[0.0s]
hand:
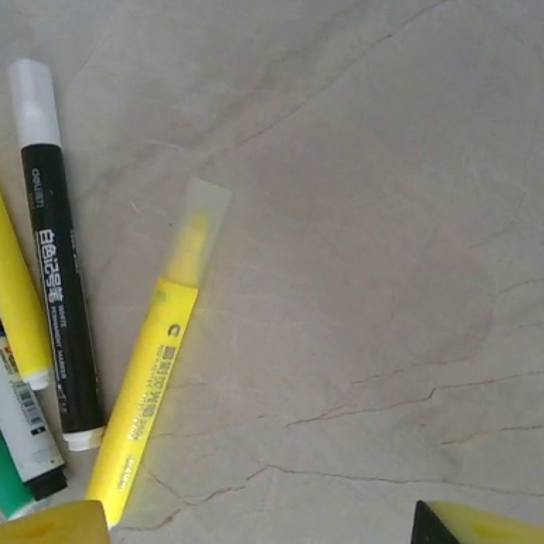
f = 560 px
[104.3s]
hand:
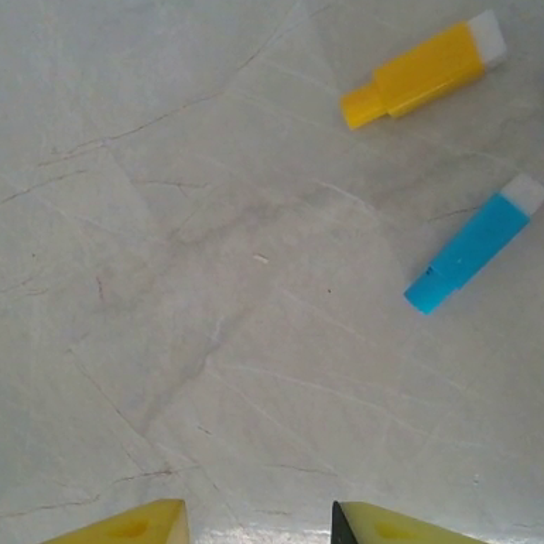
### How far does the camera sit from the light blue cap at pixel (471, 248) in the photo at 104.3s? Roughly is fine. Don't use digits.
One hundred thirty-nine millimetres

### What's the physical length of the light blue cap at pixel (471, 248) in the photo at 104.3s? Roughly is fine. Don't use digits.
Forty-two millimetres

